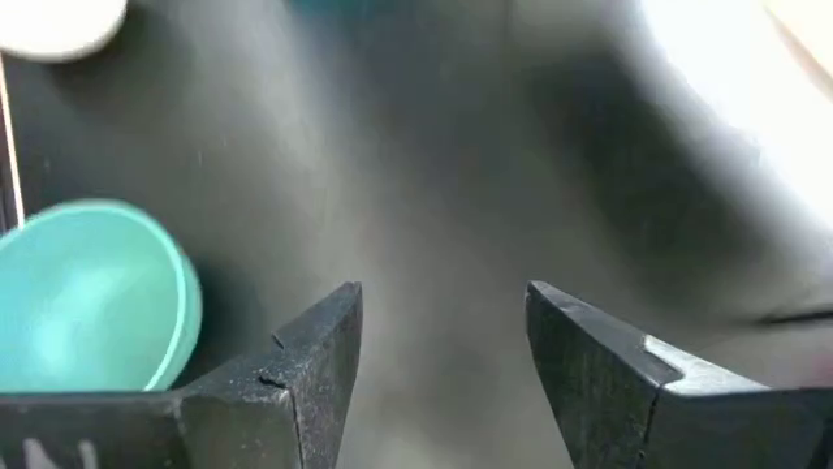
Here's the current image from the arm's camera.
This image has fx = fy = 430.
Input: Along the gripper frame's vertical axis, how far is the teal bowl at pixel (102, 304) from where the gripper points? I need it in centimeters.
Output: The gripper should go 10.8 centimeters down.
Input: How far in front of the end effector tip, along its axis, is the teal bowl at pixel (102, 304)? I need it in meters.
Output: 0.189 meters along the approach axis.
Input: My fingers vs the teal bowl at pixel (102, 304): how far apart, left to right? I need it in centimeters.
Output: From here, 25.4 centimeters left.
